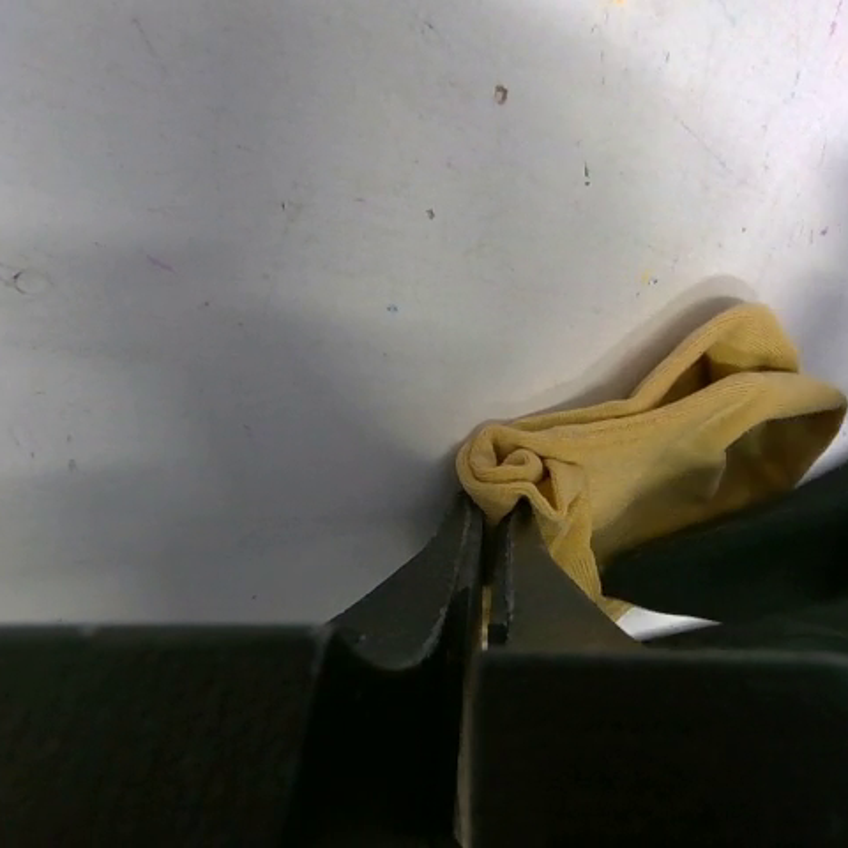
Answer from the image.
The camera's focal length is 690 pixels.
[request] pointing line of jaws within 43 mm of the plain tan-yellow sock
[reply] no
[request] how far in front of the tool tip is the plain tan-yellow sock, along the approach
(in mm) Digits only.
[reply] 31
